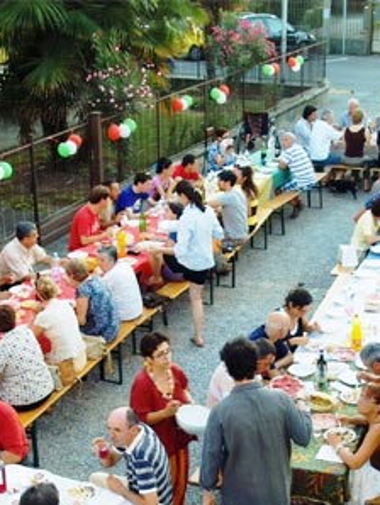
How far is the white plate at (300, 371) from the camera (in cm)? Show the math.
Edges: (288, 369), (316, 371)
Real size ≈ 23.6 cm
Size in the image = √((316 − 288)² + (371 − 369)²) = 28 px
Focal length ≈ 940 px
Distance = focal length × real size / size in the image = 940 × 23.6 / 28 = 792.3 cm
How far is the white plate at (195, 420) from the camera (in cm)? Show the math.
Edges: (176, 414), (207, 423)
Real size ≈ 23.9 cm
Size in the image = √((207 − 176)² + (423 − 414)²) = 32 px
Distance = focal length × real size / size in the image = 940 × 23.9 / 32 = 702.1 cm
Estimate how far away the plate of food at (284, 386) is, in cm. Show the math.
Edges: (273, 377), (301, 391)
Real size ≈ 25.7 cm
Size in the image = √((301 − 273)² + (391 − 377)²) = 31 px
Distance = focal length × real size / size in the image = 940 × 25.7 / 31 = 779.3 cm
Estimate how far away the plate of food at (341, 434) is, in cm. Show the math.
Edges: (325, 435), (357, 435)
Real size ≈ 23.9 cm
Size in the image = 357 − 325 = 32 px
Distance = focal length × real size / size in the image = 940 × 23.9 / 32 = 702.1 cm
